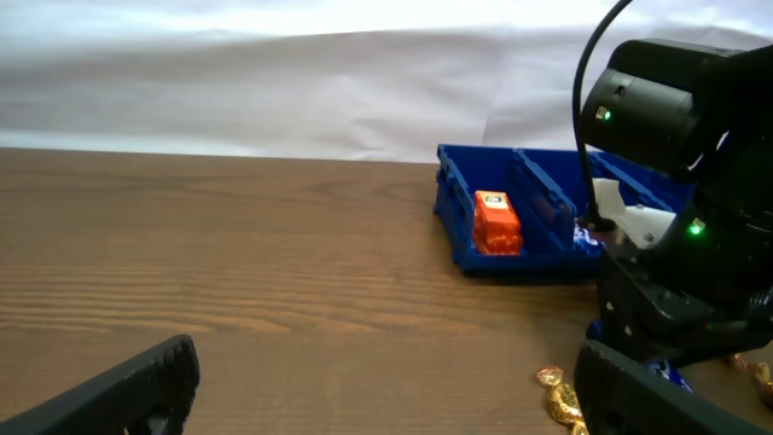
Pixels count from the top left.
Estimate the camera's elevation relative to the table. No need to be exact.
25 cm.
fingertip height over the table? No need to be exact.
17 cm.
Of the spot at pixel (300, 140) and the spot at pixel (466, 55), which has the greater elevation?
The spot at pixel (466, 55).
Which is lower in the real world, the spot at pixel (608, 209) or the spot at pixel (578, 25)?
The spot at pixel (608, 209).
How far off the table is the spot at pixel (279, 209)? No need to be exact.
0 cm.
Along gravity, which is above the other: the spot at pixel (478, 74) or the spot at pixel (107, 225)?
The spot at pixel (478, 74).
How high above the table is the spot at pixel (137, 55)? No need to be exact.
14 cm.
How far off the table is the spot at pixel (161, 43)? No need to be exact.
16 cm.
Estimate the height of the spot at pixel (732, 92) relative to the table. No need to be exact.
21 cm.
